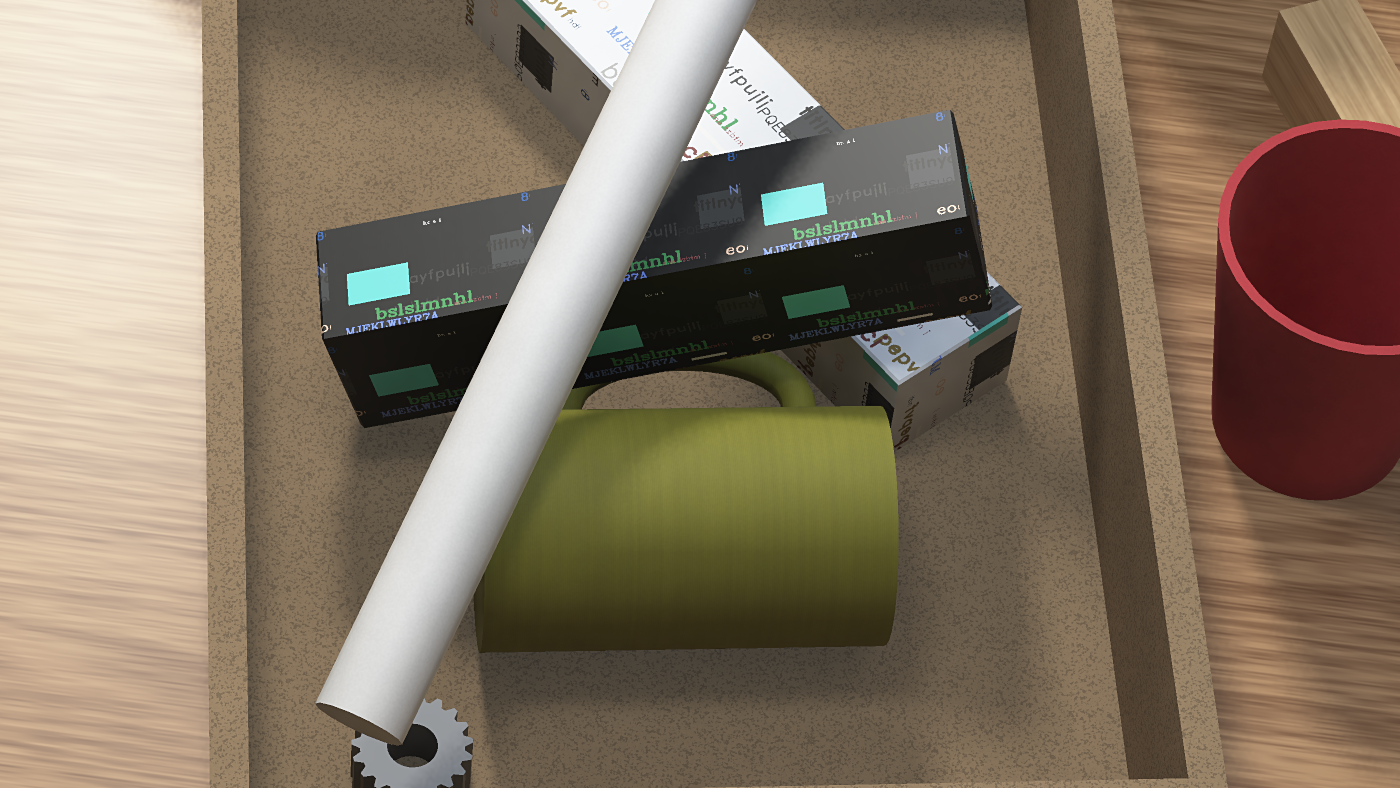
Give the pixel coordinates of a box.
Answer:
(691, 272)

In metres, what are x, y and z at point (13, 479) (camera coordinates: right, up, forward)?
(-0.193, -0.024, 1.383)

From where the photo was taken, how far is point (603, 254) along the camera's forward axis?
130.4 cm

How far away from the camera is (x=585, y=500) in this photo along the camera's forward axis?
4.305 ft

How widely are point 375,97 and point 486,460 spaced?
0.21 meters

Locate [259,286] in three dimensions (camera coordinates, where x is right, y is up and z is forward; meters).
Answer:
(-0.127, 0.031, 1.424)

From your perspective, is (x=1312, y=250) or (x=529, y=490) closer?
(x=529, y=490)

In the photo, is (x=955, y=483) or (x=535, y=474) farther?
(x=955, y=483)

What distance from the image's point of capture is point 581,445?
4.333 feet

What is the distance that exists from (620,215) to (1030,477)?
16.8 cm

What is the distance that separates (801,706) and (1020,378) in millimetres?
131

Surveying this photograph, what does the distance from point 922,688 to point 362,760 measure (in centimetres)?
15.9

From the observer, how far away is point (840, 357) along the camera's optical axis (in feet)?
4.58

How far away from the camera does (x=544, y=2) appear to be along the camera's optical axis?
1445 mm

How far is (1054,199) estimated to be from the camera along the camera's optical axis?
145.8 centimetres

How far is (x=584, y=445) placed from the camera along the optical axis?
1321 millimetres

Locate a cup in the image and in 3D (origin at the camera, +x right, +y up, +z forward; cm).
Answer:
(1329, 281), at (18.1, 3.2, 142.1)

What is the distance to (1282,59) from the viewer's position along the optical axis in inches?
58.36

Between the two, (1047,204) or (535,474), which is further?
(1047,204)
